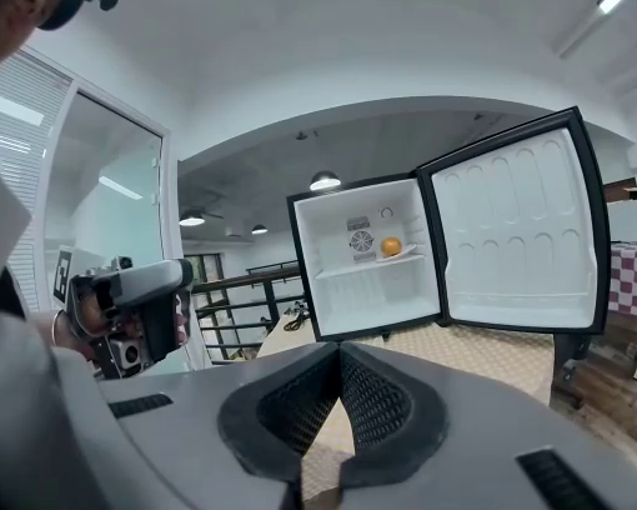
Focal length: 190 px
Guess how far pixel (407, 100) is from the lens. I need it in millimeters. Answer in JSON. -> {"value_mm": 1155}
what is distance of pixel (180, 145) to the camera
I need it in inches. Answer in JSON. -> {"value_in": 58.8}
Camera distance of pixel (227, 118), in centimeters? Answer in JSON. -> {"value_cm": 139.4}
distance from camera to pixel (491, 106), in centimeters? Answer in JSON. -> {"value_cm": 105.9}
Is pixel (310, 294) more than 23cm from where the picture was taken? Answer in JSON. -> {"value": true}
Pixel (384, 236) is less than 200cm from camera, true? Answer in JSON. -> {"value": true}
